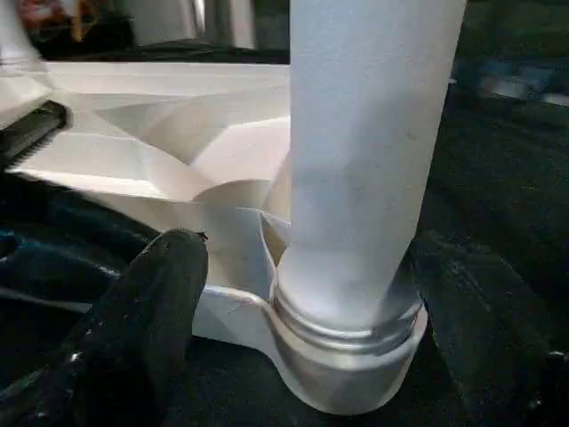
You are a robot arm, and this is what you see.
Between the spot at pixel x=44, y=319 and the spot at pixel x=404, y=413, the more distant from the lens is the spot at pixel x=44, y=319.
The distance from the spot at pixel x=219, y=402 to the spot at pixel x=251, y=369 is 2.2 centimetres.
The camera is separated from the spot at pixel x=251, y=369 by 18.2 centimetres.
The range from the camera to the spot at pixel x=219, y=402 is 16.8 centimetres.
